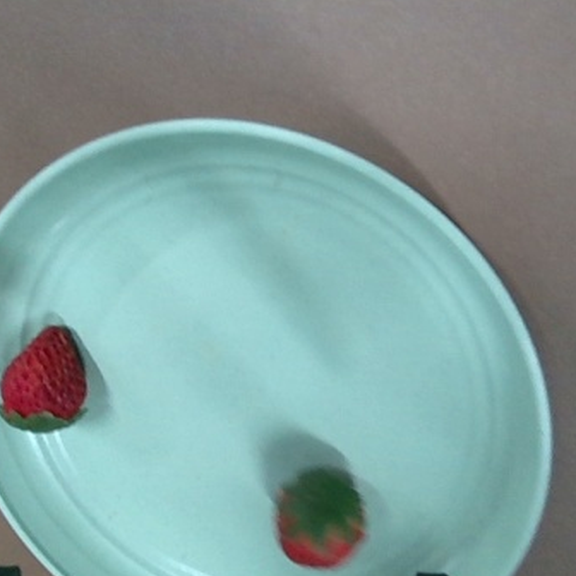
- If someone blew on the small red strawberry seen at (x=43, y=384) from the side facing the middle of the photo, which way would it drift in the image, left or right?
(A) right
(B) left
- (B) left
- If the small red strawberry seen at (x=43, y=384) were dragged vertically to the bottom of the photo, would the bottom-left quarter contain it?
(A) no
(B) yes
- (B) yes
